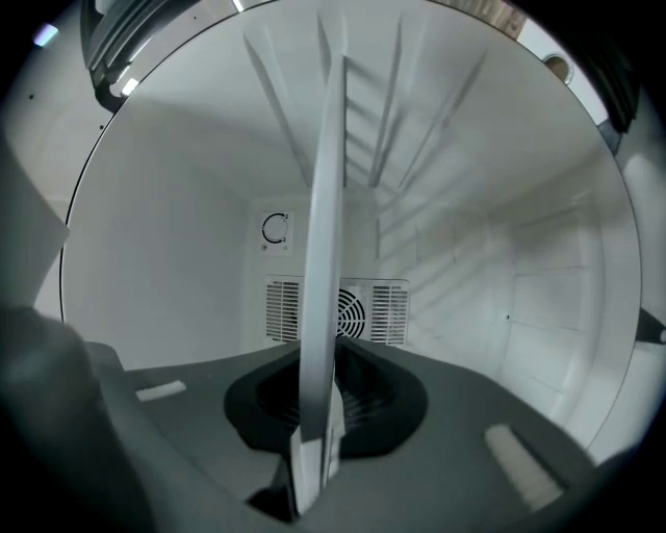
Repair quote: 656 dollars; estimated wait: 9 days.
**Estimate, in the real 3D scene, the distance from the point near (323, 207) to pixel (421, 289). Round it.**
About 21 cm

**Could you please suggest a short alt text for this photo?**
A fisheye wrist-camera view into a pale, empty-looking enclosure with slatted vents on its back wall.

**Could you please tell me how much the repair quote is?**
656 dollars.

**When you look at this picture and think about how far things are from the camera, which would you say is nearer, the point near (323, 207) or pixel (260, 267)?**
The point near (323, 207)

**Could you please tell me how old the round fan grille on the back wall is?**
Sorry, the photo can't show that.

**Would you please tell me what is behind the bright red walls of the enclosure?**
The walls are actually white or pale grey rather than bright red, and what lies behind them isn't visible.

